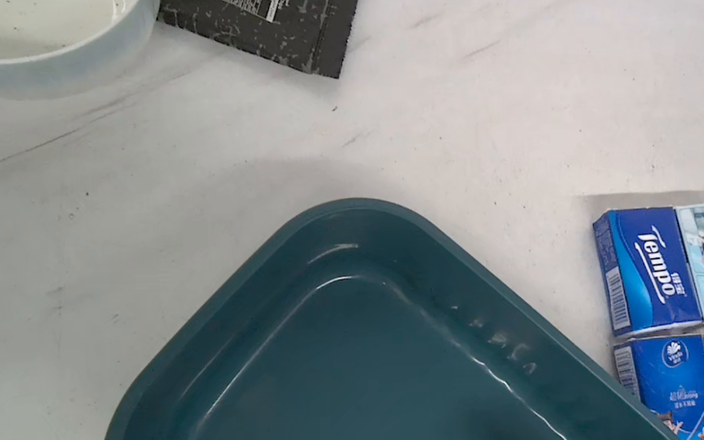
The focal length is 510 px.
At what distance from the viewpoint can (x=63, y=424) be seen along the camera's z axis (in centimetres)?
25.7

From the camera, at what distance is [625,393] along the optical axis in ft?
0.705

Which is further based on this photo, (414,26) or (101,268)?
(414,26)

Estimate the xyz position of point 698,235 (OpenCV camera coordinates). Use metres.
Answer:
(0.222, 0.008, 0.292)

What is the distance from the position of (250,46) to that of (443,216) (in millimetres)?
140

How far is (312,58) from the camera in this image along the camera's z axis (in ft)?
1.063

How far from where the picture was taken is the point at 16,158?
0.966 ft

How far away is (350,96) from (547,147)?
0.131m

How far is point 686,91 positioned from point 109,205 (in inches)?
15.46

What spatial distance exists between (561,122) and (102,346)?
0.956 feet

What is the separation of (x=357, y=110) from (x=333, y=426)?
171mm

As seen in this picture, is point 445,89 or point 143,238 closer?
point 143,238

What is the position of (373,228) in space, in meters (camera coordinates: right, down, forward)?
(0.013, 0.004, 0.254)

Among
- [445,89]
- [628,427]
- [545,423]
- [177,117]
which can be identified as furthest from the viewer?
[445,89]

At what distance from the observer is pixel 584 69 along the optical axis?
0.358 meters

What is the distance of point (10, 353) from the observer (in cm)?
26.6

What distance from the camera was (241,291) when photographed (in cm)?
22.5

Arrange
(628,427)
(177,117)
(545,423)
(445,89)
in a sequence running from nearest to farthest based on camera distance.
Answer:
1. (628,427)
2. (545,423)
3. (177,117)
4. (445,89)

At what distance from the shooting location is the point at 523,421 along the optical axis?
0.268 meters

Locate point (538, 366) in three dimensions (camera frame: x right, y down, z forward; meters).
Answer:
(0.096, 0.070, 0.246)

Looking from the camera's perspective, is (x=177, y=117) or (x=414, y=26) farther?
(x=414, y=26)

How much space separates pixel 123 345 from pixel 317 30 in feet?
0.629

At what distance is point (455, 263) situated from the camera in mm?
233
